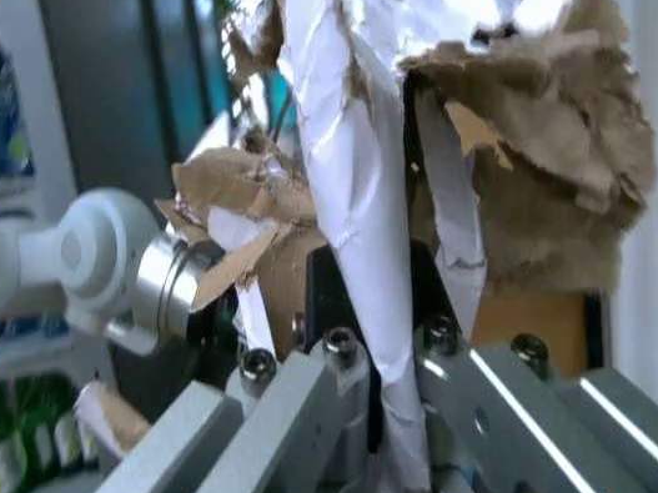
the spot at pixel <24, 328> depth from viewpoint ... 80.0 centimeters
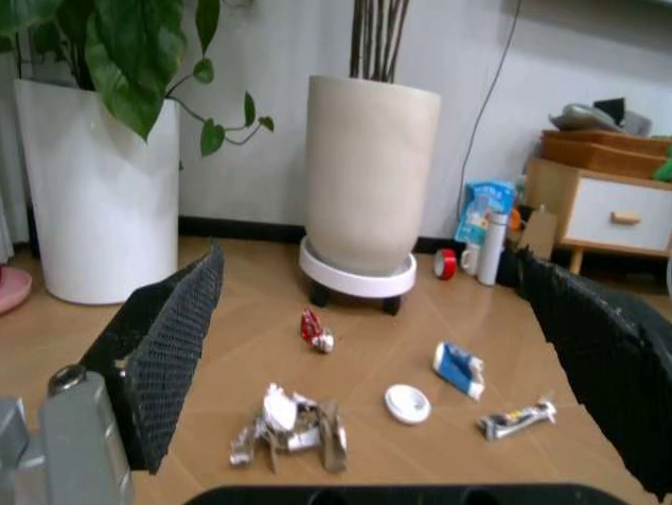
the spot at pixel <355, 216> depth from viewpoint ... 95.0 centimeters
